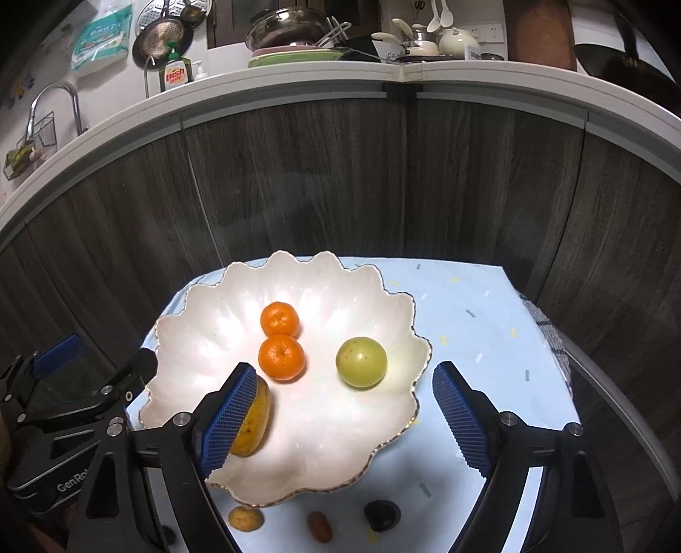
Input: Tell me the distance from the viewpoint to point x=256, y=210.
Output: 0.457 m
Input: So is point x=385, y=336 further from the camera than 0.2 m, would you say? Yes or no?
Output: Yes
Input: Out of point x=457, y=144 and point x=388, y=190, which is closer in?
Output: Point x=457, y=144
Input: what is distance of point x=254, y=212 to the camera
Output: 0.458 m
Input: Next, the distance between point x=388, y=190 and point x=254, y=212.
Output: 0.303 m
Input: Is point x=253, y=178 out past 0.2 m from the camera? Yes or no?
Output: Yes
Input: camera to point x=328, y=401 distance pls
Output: 0.240 m
